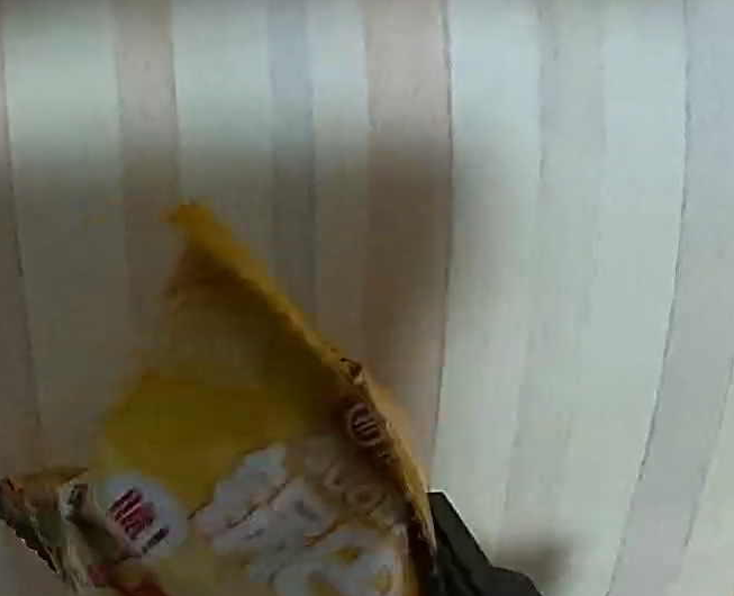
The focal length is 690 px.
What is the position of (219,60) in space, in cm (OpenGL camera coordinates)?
(-2.2, 3.8, -10.4)

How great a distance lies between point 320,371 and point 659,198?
6.4cm

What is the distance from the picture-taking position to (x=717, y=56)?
10.3 cm

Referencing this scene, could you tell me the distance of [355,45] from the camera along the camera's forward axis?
0.104m

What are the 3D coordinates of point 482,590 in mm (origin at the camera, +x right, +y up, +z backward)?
(17, -39, -88)

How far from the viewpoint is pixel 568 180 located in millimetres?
109

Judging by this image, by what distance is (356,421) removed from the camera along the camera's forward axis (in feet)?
0.304

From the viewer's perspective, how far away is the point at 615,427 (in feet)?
0.396

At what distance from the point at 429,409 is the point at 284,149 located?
0.050 metres

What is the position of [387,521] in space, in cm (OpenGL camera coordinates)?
(0.4, -3.0, -9.0)

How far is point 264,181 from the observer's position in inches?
4.31

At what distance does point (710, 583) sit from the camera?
131 mm

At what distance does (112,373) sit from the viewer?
0.387 feet

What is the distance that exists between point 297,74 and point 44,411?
0.077 m

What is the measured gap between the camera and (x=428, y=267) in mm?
113

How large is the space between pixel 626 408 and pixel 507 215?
4.2 centimetres

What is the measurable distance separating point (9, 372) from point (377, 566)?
7.8cm
